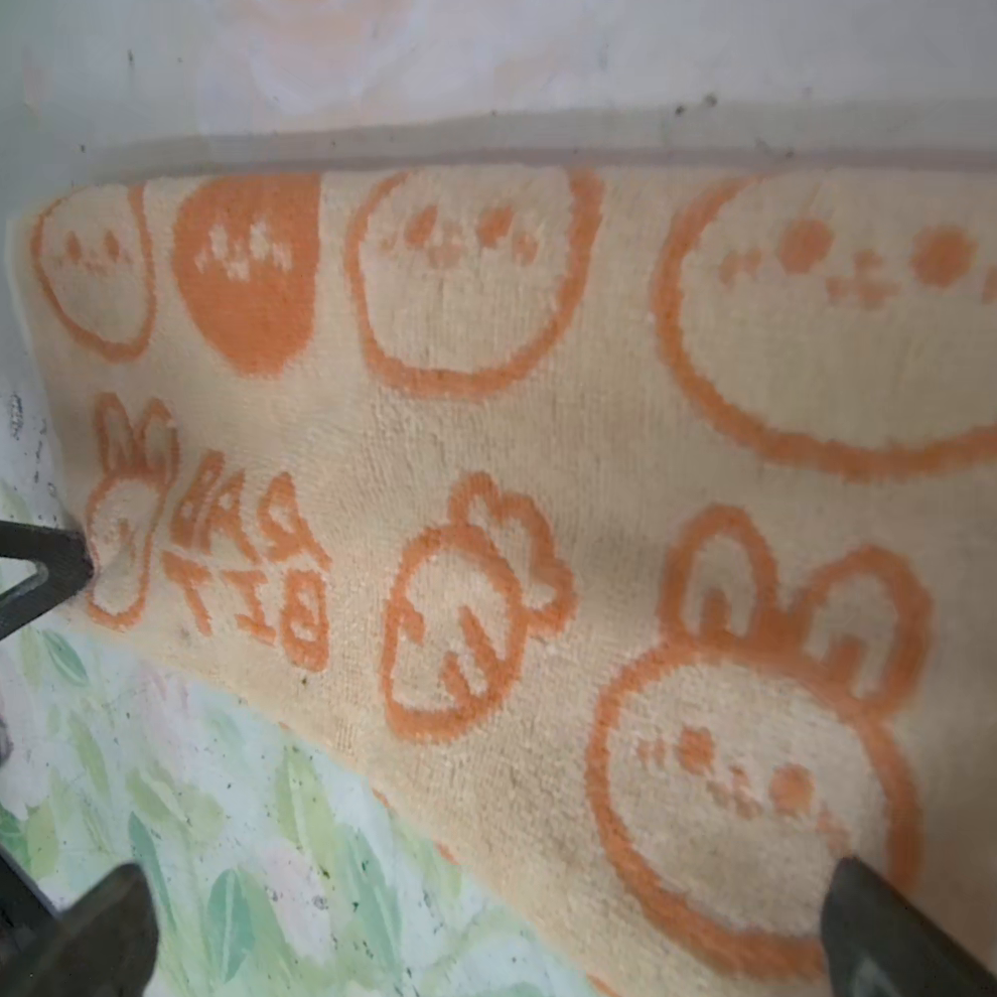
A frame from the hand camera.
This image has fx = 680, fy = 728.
fingertips to the towel near column 584, row 502 (metres) = 0.059
